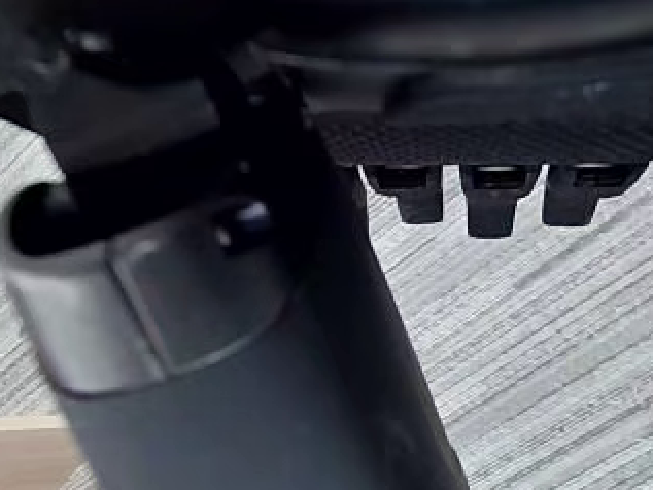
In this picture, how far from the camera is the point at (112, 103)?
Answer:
51 mm, roughly.
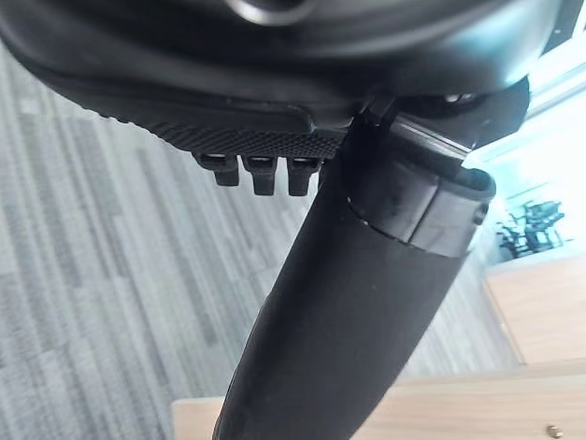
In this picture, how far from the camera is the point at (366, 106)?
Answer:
52 mm, roughly.
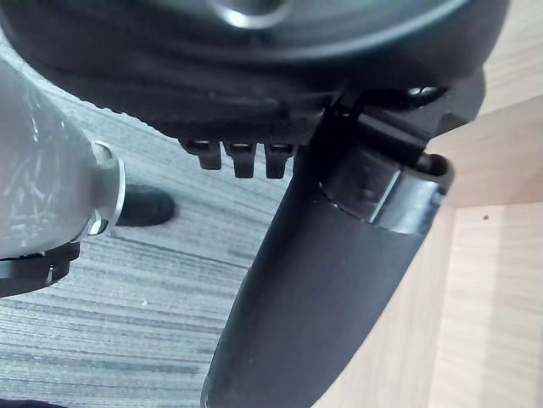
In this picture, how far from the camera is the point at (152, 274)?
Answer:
449 mm, roughly.
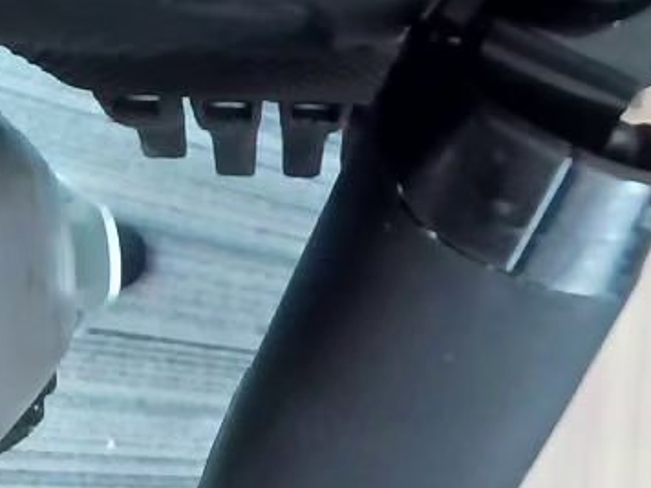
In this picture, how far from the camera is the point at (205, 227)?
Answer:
530 mm, roughly.
